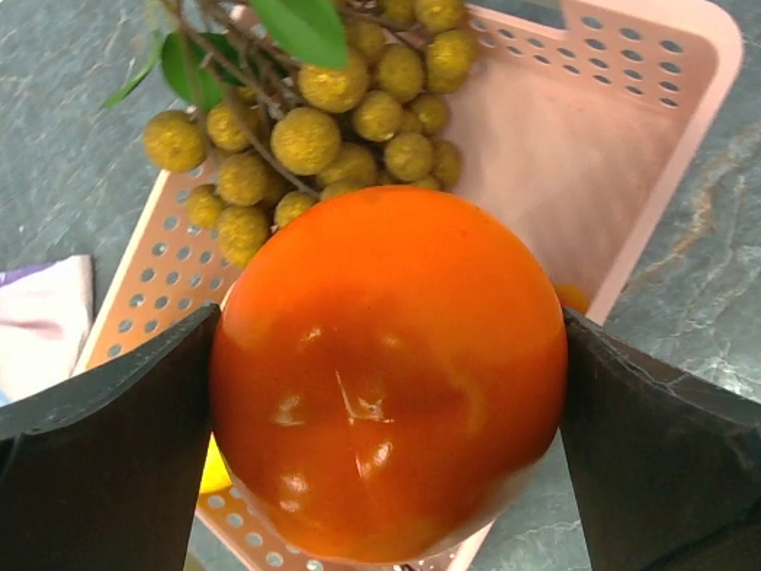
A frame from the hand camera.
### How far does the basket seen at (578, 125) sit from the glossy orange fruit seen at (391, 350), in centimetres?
~20.7 cm.

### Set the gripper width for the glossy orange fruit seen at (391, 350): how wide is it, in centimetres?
~7.4 cm.

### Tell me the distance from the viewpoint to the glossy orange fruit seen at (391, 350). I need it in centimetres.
~10.0 cm.

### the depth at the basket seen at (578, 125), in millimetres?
~270 mm.

